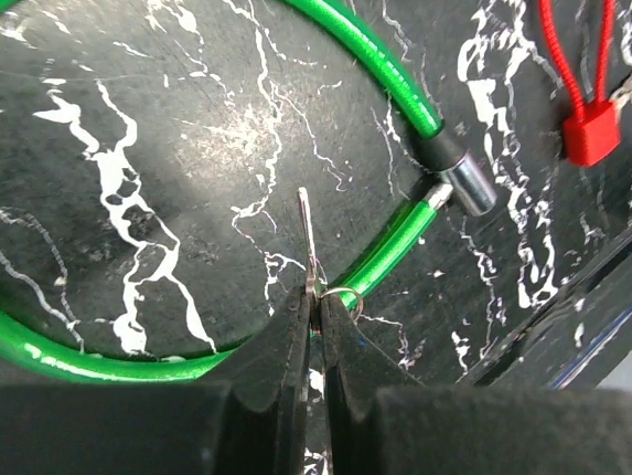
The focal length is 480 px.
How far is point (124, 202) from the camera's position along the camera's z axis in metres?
0.19

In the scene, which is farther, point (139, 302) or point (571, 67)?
point (571, 67)

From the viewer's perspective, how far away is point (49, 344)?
7.40 inches

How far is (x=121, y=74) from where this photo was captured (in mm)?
176

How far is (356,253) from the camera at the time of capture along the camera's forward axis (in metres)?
0.26

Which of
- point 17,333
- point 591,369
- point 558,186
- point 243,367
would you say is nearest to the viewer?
point 243,367

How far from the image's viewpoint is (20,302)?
0.18 m

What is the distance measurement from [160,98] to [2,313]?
99mm

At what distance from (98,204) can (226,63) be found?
7.5 cm

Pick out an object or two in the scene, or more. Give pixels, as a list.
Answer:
- thin silvery key (308, 234)

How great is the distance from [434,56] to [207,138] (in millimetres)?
124

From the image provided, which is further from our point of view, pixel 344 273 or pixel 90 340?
pixel 344 273

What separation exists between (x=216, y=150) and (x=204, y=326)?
3.25 inches

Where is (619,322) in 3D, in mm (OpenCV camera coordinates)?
(285, 79, 439)

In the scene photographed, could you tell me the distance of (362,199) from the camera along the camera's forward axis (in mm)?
248

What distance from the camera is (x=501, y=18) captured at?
0.26 meters

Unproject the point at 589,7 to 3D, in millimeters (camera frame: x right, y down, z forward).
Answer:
(166, -140, 286)

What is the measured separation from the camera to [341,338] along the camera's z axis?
100mm
